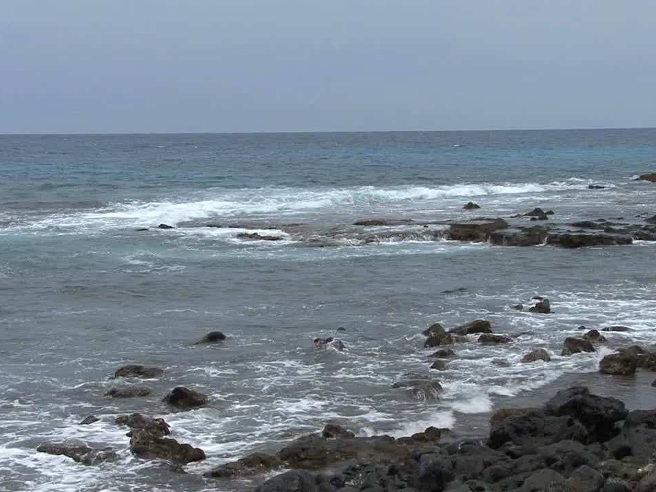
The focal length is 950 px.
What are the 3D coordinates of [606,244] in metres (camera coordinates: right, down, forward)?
(8.40, -0.03, 28.49)

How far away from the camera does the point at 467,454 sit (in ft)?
32.9

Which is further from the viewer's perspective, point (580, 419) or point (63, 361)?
point (63, 361)

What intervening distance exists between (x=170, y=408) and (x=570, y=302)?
9.98 metres

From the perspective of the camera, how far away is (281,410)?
1279 centimetres

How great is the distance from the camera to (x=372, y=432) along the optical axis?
468 inches

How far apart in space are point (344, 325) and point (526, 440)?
25.6 feet

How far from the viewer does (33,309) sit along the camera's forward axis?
19872mm

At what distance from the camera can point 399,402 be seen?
13089 mm

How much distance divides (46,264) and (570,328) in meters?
14.8

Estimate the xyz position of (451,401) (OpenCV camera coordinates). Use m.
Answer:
(1.70, 2.14, 13.04)

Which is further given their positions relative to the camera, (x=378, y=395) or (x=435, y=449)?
(x=378, y=395)

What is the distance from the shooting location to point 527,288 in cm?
2145

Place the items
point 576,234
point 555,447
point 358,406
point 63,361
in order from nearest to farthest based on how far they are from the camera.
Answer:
point 555,447 → point 358,406 → point 63,361 → point 576,234

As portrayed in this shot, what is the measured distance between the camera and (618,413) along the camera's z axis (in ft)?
35.8

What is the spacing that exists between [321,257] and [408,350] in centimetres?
1085

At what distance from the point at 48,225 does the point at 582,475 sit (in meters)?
30.2

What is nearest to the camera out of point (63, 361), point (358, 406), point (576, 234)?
point (358, 406)

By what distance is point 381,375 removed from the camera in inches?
568

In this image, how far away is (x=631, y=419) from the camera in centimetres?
1070

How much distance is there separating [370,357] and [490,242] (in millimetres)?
14956

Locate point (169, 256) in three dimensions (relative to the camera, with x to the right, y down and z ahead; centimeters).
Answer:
(-454, 30, 2718)

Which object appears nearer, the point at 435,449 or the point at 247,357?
the point at 435,449
